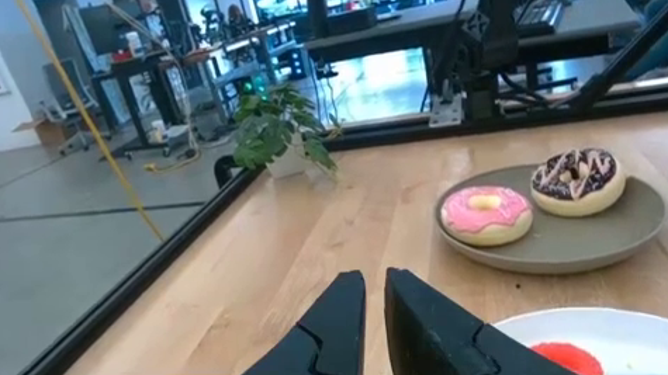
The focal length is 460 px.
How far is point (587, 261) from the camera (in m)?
0.351
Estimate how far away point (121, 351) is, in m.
0.407
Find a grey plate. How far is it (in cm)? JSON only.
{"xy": [568, 245], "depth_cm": 39.8}
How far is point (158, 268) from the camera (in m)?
0.528
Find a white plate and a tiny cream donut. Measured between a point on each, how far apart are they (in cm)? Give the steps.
White plate: pixel (643, 344), depth: about 28.1 cm
Tiny cream donut: pixel (487, 212), depth: about 42.2 cm
Difference in the image plane: about 9.3 cm
Depth difference = 42.2 - 28.1 = 14.1 cm
Distance = sqrt(difference in the image plane^2 + depth difference^2) = sqrt(9.3^2 + 14.1^2) = 16.9 cm
